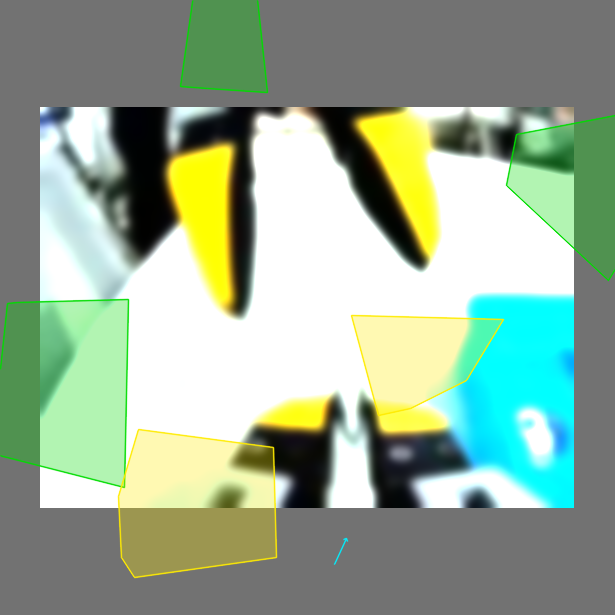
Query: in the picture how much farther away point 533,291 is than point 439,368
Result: 4 cm
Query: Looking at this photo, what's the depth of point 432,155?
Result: 57 cm
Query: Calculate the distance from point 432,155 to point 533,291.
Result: 47 cm
